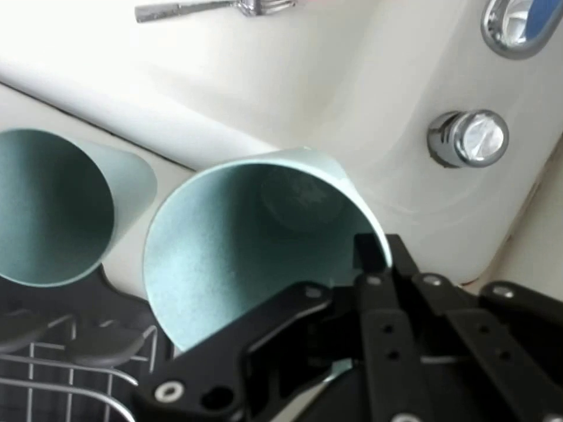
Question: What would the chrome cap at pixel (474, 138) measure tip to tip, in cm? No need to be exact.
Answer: 6 centimetres.

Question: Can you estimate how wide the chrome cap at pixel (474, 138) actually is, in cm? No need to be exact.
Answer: 4 centimetres.

